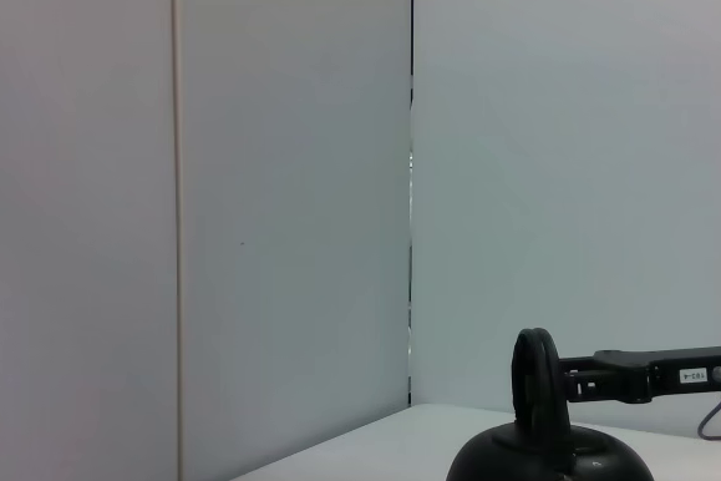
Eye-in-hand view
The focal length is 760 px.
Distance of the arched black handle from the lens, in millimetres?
Approx. 463 millimetres

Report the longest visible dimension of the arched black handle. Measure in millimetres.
Approx. 76 millimetres

